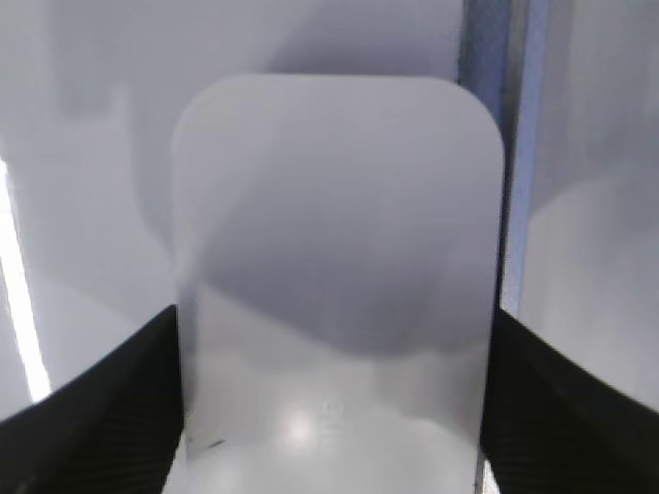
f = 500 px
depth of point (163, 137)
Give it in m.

0.126

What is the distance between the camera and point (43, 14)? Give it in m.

0.118

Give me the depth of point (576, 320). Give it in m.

0.143

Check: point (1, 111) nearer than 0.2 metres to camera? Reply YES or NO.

YES

